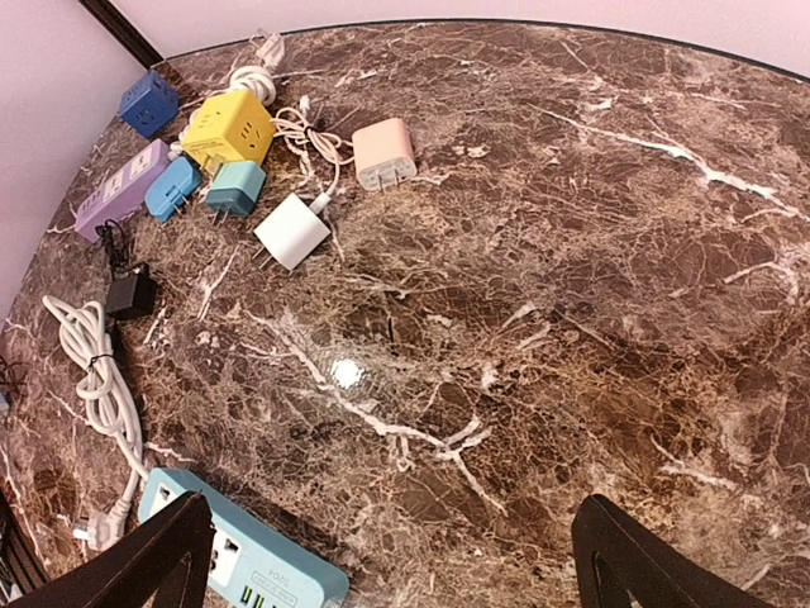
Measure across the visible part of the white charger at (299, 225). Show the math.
Actual size: about 4.1 cm
Edges: (280, 205), (318, 245)
Size in the image = sqrt((318 - 280)^2 + (245 - 205)^2) = 55 px
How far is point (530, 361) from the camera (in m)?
0.24
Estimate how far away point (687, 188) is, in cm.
23.7
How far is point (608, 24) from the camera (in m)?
0.32
